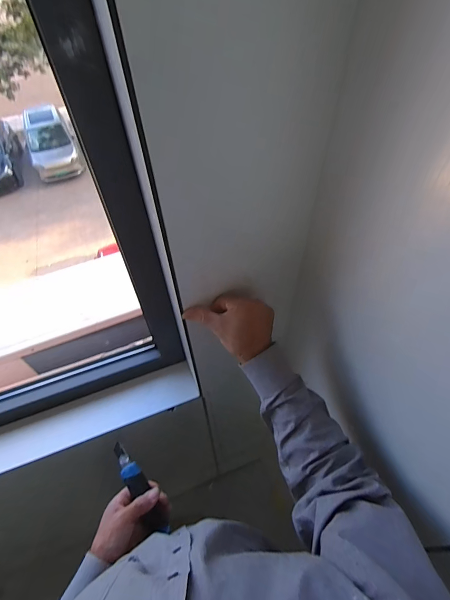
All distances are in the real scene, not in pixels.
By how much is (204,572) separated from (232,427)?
961 mm

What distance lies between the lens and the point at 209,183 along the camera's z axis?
655mm

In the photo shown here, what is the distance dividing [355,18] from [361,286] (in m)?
0.458

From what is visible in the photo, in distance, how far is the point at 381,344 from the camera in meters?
0.613

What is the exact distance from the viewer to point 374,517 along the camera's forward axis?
0.355m

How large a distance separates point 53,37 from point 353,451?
562 mm

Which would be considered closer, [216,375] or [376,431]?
[376,431]

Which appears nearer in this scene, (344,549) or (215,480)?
(344,549)

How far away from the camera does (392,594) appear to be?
0.256 meters

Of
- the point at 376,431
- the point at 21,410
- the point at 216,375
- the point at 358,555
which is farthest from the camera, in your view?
the point at 216,375

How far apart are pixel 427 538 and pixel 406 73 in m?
0.692

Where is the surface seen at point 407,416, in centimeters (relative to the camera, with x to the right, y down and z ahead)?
(31.1, 19.8, 55.0)

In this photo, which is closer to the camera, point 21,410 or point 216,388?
point 21,410

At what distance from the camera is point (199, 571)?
278mm

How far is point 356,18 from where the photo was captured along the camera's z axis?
0.541 metres

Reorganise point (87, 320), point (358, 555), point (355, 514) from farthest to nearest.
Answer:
point (87, 320) → point (355, 514) → point (358, 555)

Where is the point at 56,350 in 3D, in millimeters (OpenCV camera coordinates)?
(-468, 141, 899)

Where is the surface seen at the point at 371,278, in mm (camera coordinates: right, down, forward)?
(286, -43, 633)

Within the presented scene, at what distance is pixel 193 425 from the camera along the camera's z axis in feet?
3.810

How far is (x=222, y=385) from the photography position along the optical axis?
1.124 meters

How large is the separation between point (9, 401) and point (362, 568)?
0.692 meters

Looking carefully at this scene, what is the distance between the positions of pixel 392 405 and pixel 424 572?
308mm

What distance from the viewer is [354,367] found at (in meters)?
0.641
